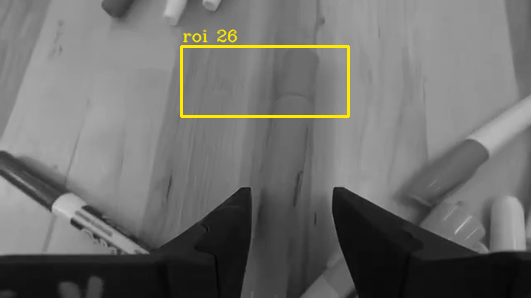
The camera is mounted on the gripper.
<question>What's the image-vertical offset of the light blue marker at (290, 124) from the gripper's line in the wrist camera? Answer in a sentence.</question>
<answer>Nudge it 24 millimeters up.</answer>
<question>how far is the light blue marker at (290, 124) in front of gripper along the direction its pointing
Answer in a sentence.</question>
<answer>I'd say 19 millimeters.</answer>
